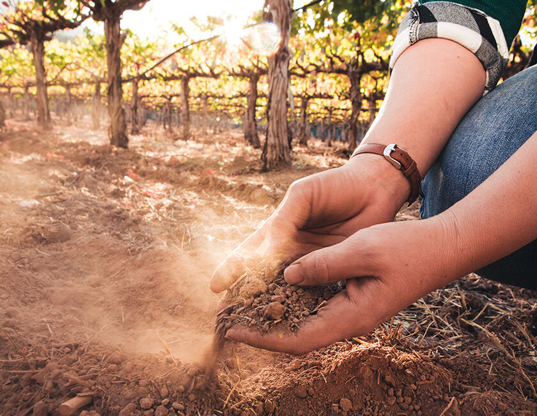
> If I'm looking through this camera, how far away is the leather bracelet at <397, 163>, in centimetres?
29.4
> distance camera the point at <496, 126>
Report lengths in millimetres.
260
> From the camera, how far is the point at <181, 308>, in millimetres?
345
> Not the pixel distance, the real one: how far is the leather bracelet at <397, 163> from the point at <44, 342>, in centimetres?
29.8
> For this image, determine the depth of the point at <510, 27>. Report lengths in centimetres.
32.0
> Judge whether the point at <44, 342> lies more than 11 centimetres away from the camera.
Yes.
